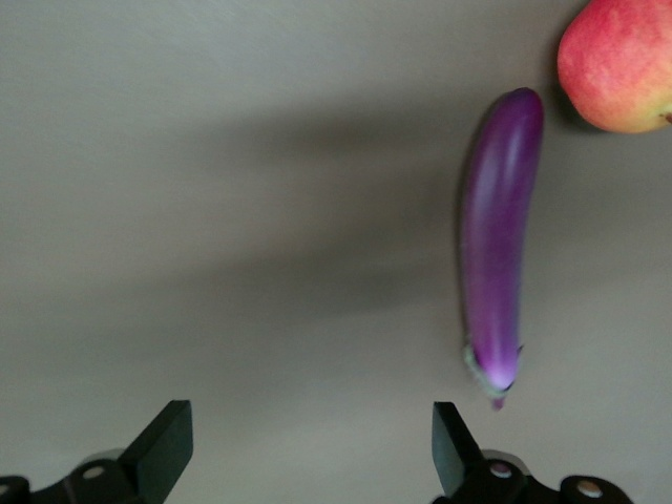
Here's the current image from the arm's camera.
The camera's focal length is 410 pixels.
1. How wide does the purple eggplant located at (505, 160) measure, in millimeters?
about 39 mm
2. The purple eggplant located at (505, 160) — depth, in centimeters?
about 22.8 cm
